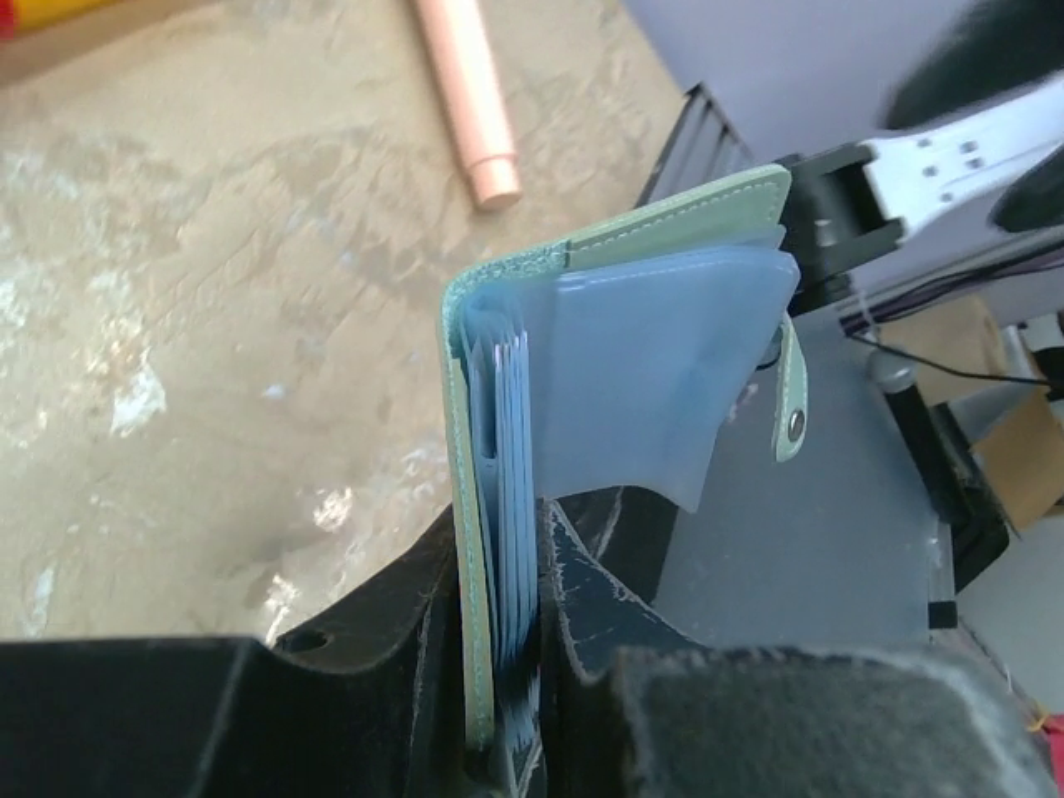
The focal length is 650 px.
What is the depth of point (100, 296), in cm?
21.8
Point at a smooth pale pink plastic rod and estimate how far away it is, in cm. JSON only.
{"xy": [463, 25], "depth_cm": 35.4}
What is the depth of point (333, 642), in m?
0.070
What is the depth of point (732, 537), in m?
0.441
